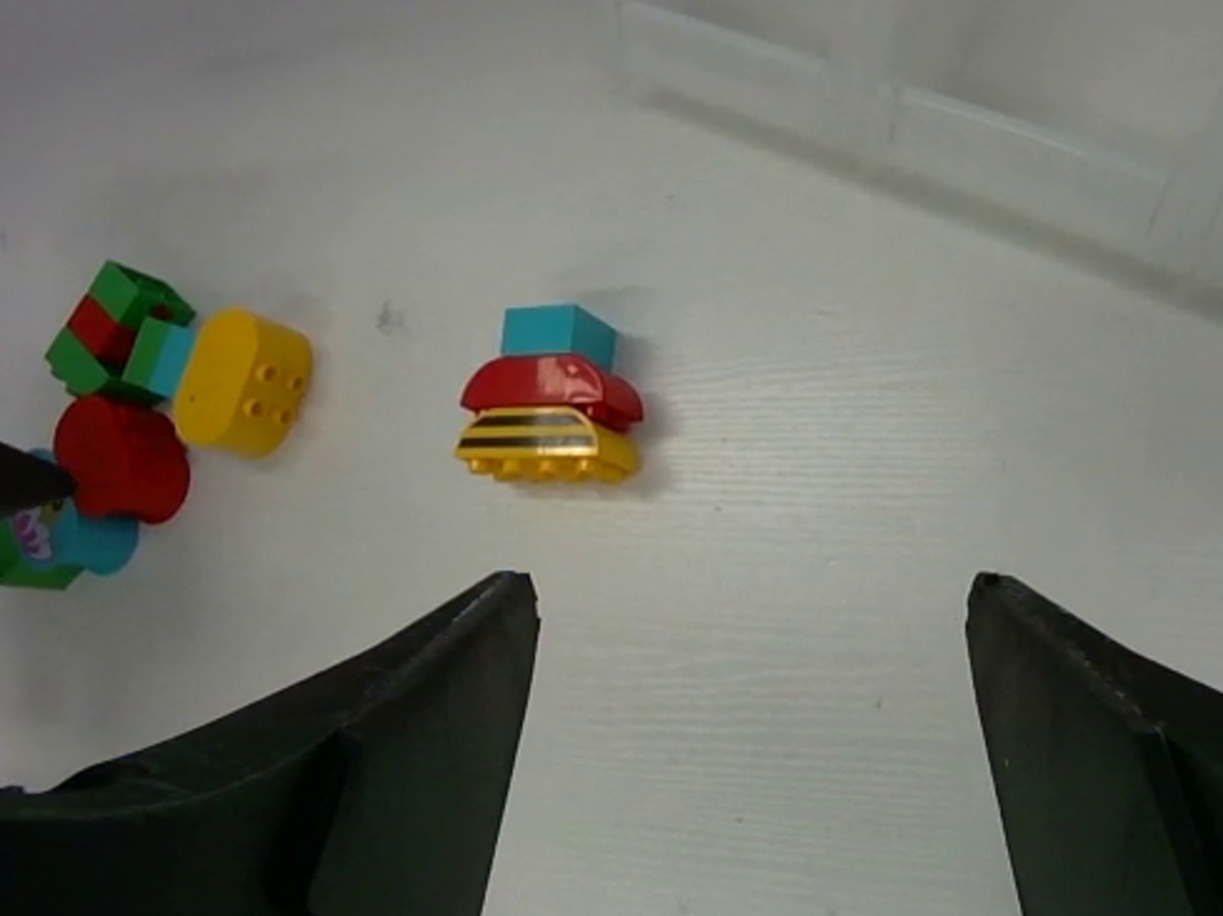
Does the yellow lego located at 246,374 measure more than 4 in in width? (yes/no)
No.
Imagine sliding the yellow lego located at 246,374 to where the green square brick located at 131,296 is: how far left/right, up/down and forward/back does it go, by the camera's axes?
Left: 2.9 in, up: 1.6 in and forward: 1.5 in.
